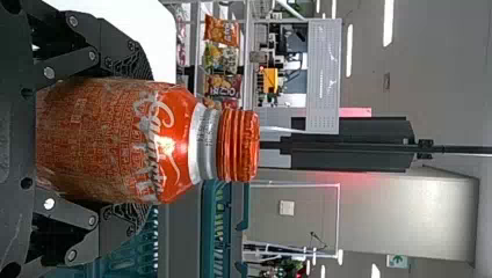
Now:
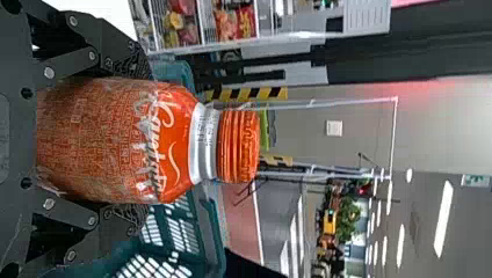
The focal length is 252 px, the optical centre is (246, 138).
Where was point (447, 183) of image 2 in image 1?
[373, 266]
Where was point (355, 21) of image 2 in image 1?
[314, 124]
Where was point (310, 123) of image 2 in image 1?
[266, 202]
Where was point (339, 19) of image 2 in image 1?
[301, 119]
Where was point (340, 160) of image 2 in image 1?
[293, 239]
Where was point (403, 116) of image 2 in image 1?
[344, 200]
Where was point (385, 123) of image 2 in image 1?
[330, 205]
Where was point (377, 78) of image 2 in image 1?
[330, 167]
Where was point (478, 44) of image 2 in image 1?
[396, 151]
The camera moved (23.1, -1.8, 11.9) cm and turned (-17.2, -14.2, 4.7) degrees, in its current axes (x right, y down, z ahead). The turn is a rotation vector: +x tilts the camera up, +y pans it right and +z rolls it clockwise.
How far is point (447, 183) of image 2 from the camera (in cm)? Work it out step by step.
Same point in image 1: (373, 266)
Lens distortion: small
Corrected for the turn = (373, 266) rotated by (17.2, 14.2, -4.7) degrees = (454, 181)
Disparity in x = 454 - 447 = 7 px, too small to triangulate
Depth ≈ 363.2 cm
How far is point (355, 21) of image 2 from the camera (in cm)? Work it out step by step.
Same point in image 1: (314, 124)
Lens distortion: small
Corrected for the turn = (314, 124) rotated by (17.2, 14.2, -4.7) degrees = (391, 28)
Disparity in x = 391 - 355 = 36 px
Pixels from centre = 391 - 246 = 145 px
Depth = (focal length * move right - pixels from centre * move ahead) / disparity = (252 * 23.1 - 145 * 11.9) / 36 = (5821.2 - 1725.5) / 36 = 4095.7 / 36 = 113.8 cm
